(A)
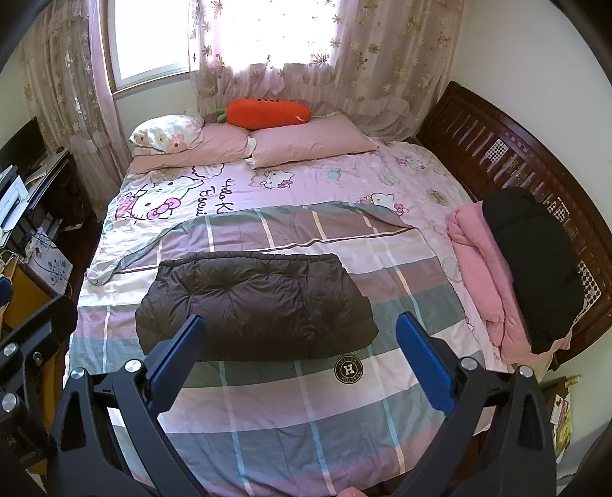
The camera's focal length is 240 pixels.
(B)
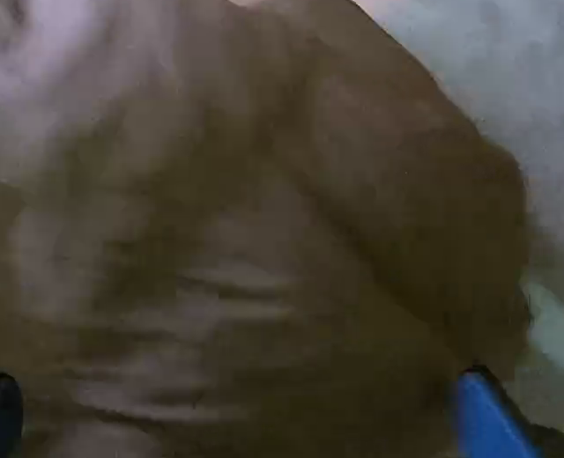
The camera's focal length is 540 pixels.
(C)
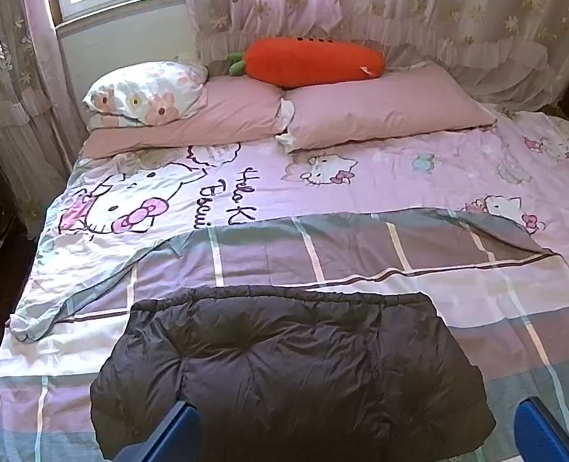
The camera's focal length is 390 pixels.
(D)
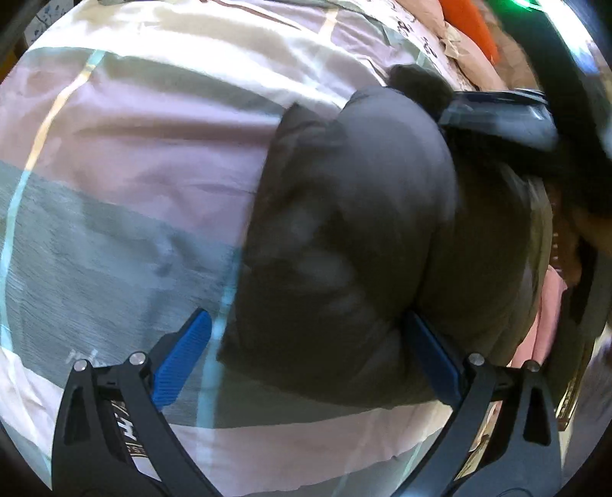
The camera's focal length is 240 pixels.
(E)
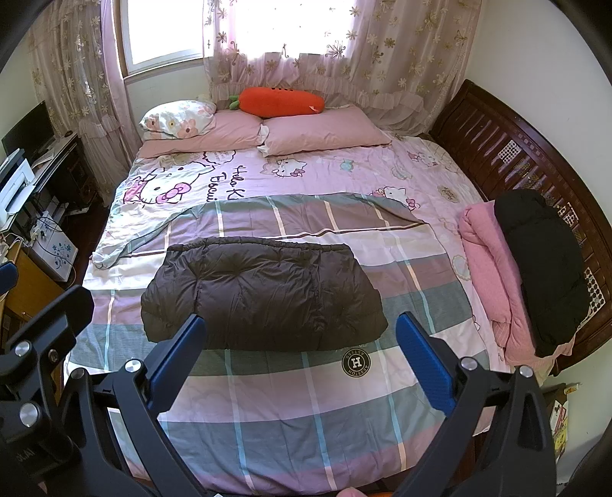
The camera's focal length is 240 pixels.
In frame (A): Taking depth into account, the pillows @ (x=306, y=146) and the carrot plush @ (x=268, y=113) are 13.0 inches apart.
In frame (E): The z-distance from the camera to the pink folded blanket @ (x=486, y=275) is 27.3 inches.
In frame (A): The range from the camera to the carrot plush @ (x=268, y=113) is 45.8 inches.
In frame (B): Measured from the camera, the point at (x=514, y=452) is 3.3 inches away.
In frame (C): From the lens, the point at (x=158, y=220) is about 38.1 inches away.
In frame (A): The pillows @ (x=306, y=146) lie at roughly 44.1 inches from the camera.
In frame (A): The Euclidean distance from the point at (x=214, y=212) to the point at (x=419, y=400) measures 38.9 inches.
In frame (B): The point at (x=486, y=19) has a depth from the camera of 8.0 inches.
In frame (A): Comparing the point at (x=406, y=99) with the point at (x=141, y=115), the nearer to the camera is the point at (x=141, y=115).
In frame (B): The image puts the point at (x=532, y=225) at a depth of 6.9 inches.
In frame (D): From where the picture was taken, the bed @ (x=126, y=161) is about 4.3 inches away.
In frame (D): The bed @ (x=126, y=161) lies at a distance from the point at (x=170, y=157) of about 1.2 inches.
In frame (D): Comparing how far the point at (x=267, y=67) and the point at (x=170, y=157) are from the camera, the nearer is the point at (x=170, y=157).
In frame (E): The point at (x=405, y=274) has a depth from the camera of 29.4 inches.
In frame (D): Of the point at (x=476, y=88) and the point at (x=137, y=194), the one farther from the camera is the point at (x=476, y=88).
